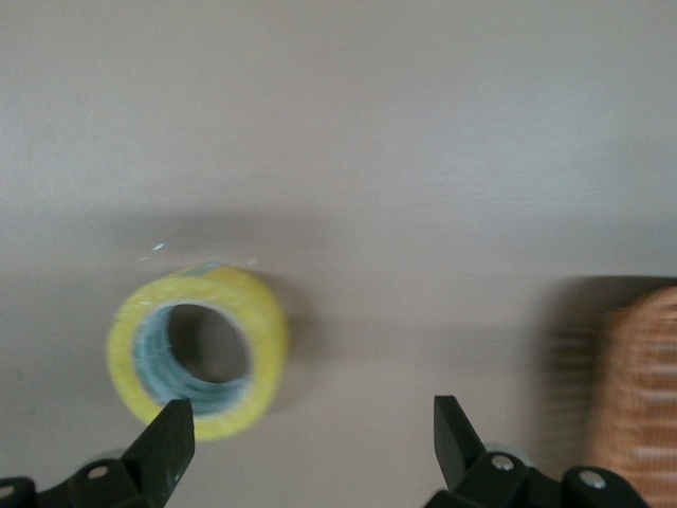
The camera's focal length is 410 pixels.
The point at (404, 414) is less than 470 millimeters from camera, true? Write 1 for yes and 0 for no.
=> 1
What's the distance from my viewpoint to the point at (478, 414) (millimeters)? Number only.
=> 304
Identify the one closer to the camera: the point at (452, 432) or the point at (49, 230).
=> point at (452, 432)
Camera-to-point at (314, 128) range (millimeters)? Number only.
=> 278
Determine whether the point at (308, 227) is located at a distance greater than 200 millimeters from the camera. Write 1 for yes and 0 for no.
=> 1
